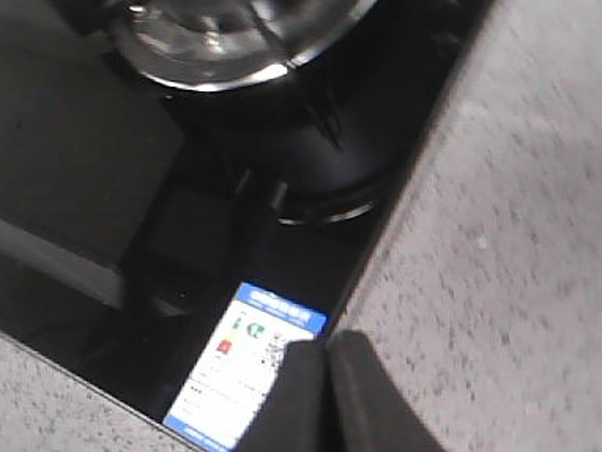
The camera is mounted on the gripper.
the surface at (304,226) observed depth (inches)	13
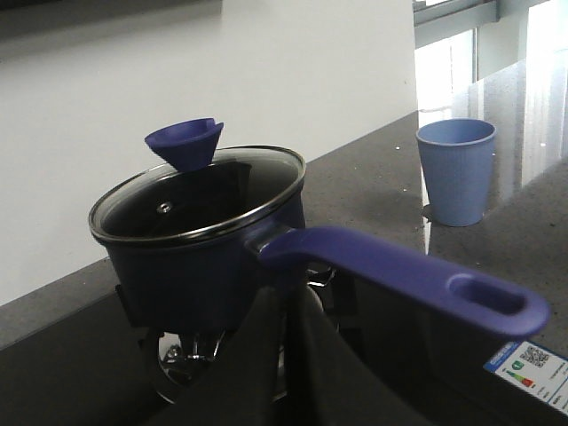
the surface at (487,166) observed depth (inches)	19
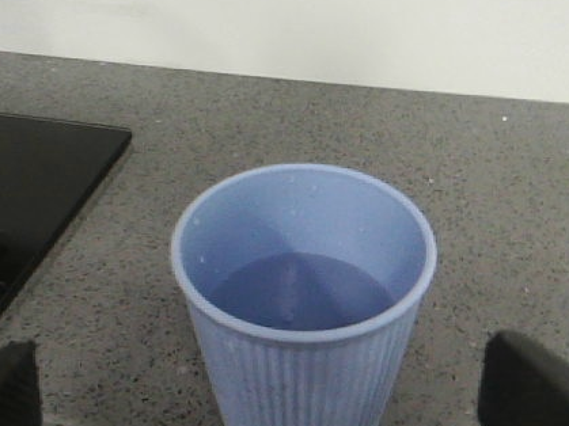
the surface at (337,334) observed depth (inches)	7
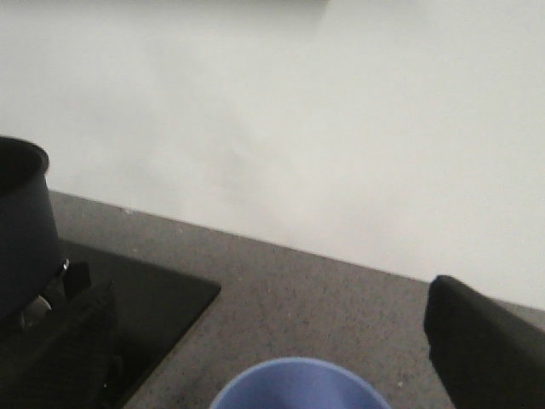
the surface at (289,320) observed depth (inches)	15
